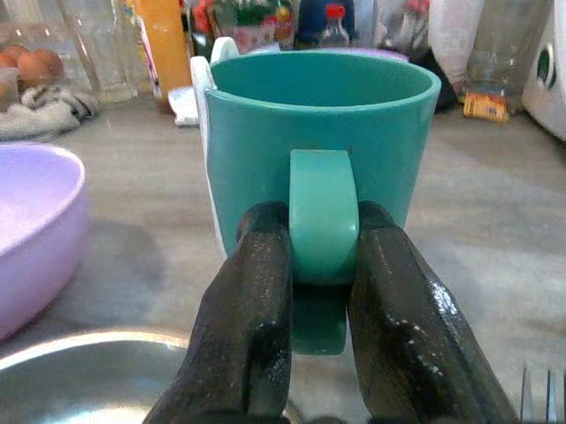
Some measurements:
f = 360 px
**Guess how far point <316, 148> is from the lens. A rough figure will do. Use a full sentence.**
In this image, the depth of point <316, 148> is roughly 10 centimetres.

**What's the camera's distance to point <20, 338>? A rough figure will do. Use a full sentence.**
From the lens, point <20, 338> is about 17 centimetres away.

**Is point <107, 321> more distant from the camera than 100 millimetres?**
yes

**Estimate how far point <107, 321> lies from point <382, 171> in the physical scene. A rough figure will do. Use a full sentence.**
Measured in 3D, the distance from point <382, 171> to point <107, 321> is 16 centimetres.

